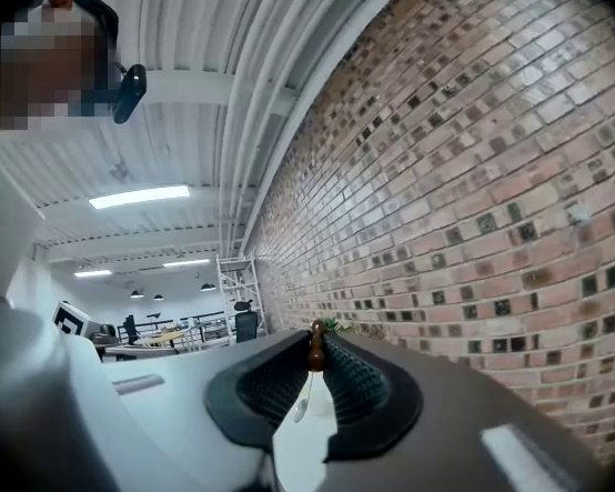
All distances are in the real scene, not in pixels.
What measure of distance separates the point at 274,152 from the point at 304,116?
2.344 feet

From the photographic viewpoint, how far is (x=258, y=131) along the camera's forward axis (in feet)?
4.267

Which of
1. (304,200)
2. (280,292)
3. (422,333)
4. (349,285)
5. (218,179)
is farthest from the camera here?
(218,179)

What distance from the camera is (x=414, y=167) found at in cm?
48.7

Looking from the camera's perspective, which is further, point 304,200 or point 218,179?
point 218,179

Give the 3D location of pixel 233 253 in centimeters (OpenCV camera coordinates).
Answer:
(-201.0, 20.4, 439.2)

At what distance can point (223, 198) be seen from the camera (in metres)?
2.194

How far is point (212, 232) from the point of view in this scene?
355.4 cm

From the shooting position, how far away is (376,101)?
22.23 inches

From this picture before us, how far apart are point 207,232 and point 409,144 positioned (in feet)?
13.056

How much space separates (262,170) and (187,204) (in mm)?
1462

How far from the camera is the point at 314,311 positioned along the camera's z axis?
1187mm

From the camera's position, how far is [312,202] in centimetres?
108.8

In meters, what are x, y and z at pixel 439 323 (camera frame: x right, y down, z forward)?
(0.442, 0.263, 0.441)

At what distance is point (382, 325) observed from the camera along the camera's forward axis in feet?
2.160

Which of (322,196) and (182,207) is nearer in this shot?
(322,196)

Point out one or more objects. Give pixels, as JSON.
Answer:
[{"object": "spoon", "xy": [314, 348]}]

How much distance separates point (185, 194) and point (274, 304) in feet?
5.422
